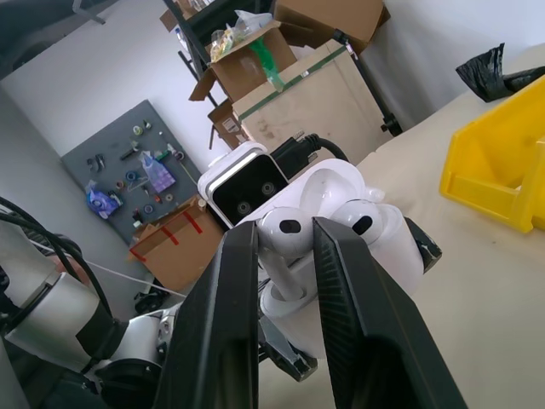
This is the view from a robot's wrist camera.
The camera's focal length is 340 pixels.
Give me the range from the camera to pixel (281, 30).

1000 mm.

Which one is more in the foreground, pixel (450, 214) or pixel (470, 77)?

Pixel (450, 214).

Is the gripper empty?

No, there is a white earbud between its fingers.

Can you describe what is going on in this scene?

A black two-fingered gripper is holding a white earbud above a pale work table, next to other white objects and a device with a dark square face. A yellow bin sits on the table. Cardboard boxes and a dark board with small items on it are in the background.

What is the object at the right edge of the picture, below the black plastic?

A yellow plastic bin

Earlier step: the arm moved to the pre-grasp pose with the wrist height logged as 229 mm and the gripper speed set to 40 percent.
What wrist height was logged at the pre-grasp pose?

The logged wrist height was 229 mm.

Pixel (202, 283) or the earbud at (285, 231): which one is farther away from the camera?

The earbud at (285, 231).

